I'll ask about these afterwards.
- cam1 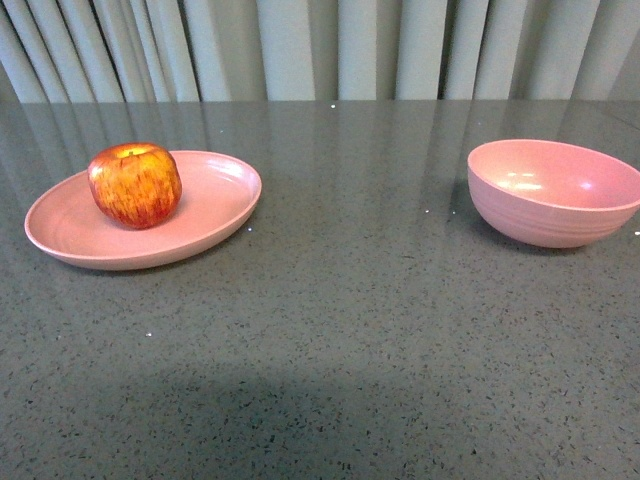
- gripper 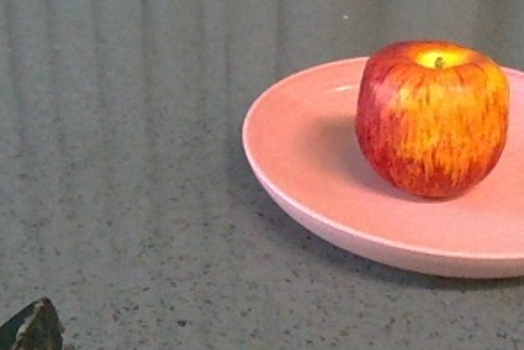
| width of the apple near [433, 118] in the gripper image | 6.7cm |
